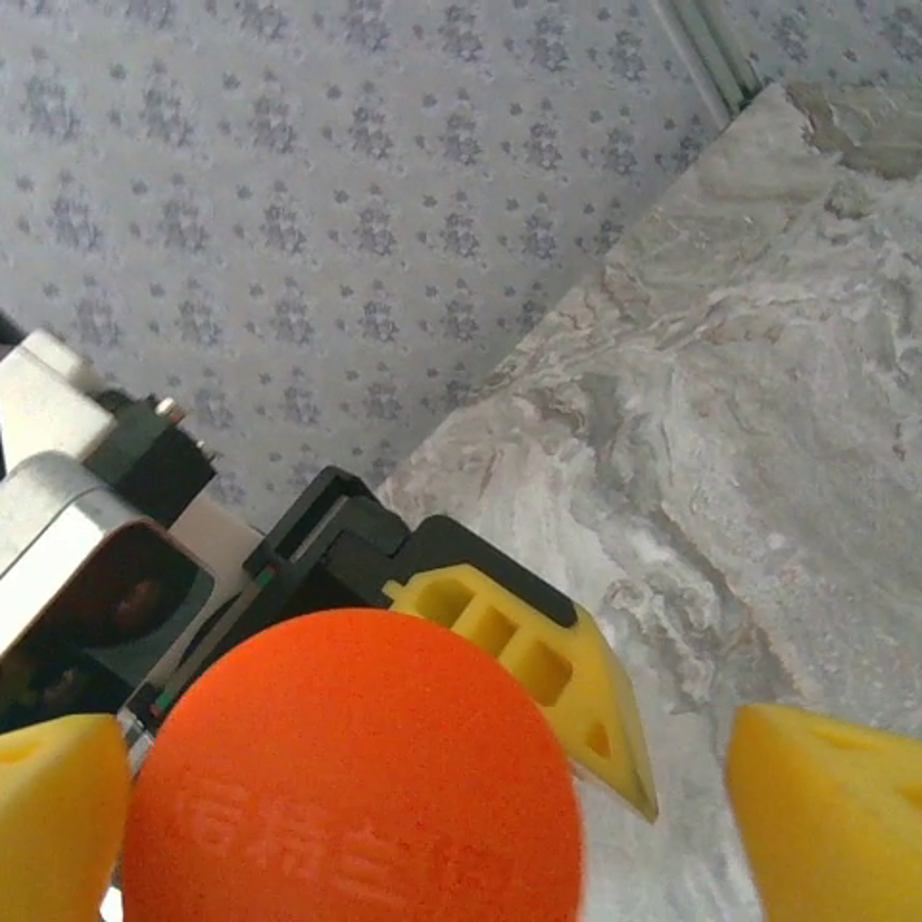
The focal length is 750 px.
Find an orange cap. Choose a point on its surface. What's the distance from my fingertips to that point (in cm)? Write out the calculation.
Where the fingertips would meet: at (427, 746), depth ≈ 9.3 cm
Orange cap: at (354, 769), depth ≈ 8.0 cm
Forward = object depth - fingertip depth = 8.0 - 9.3 = -1.3 cm
Right of the fingertips ≈ -0.8 cm
Down from the fingertips ≈ -0.2 cm
Distance = √(forward² + right² + down²) = √((-1.3)² + (-0.8)² + (-0.2)²) = 1.5 cm
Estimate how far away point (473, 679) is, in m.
0.086
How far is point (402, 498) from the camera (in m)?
0.719
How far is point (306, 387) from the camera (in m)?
0.754
